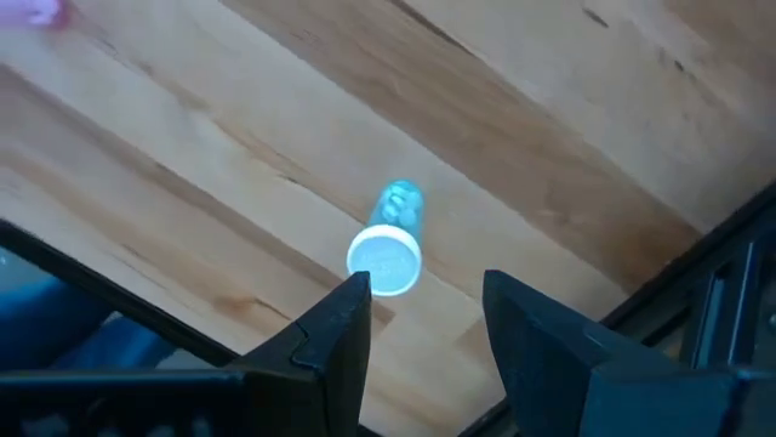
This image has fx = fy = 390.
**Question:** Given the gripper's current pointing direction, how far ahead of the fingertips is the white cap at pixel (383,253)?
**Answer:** roughly 2.9 centimetres

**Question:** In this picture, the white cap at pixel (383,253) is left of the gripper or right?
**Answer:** left

